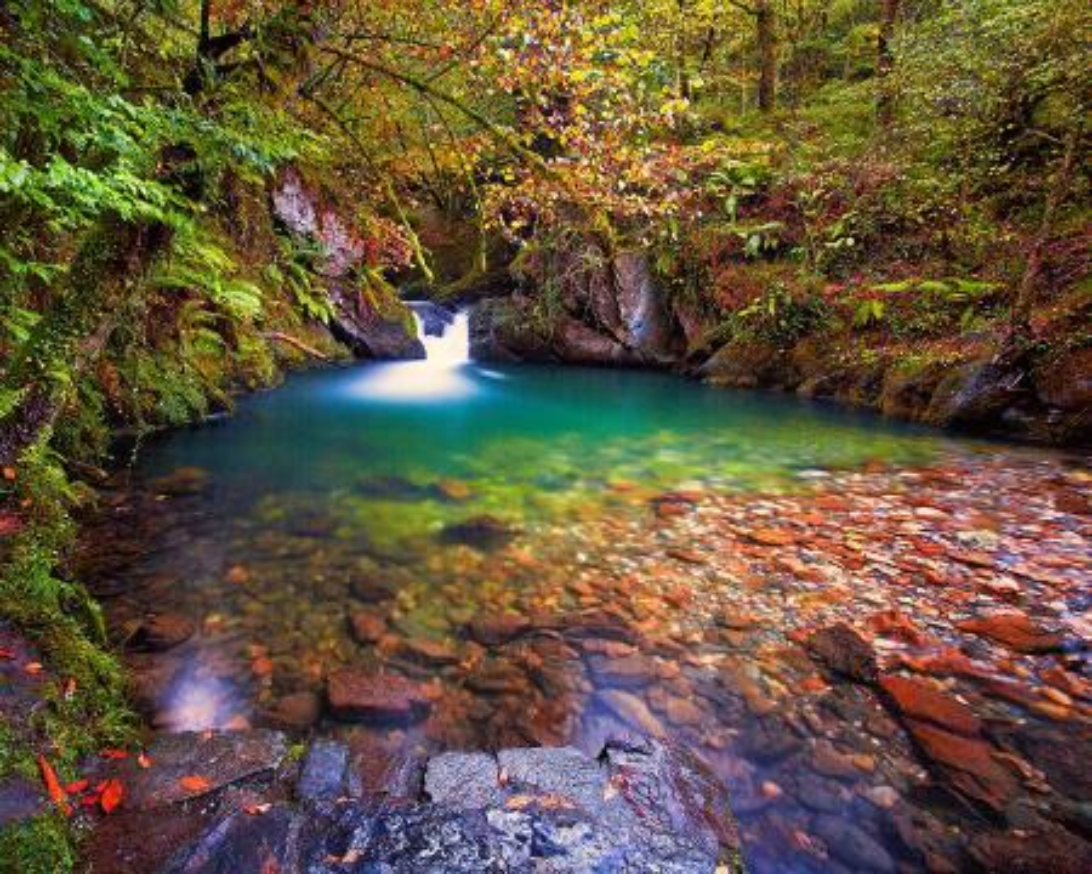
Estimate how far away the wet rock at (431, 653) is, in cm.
364.5
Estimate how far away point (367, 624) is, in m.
3.855
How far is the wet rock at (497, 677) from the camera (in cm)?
341.5
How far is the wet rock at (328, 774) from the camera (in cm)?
247.7
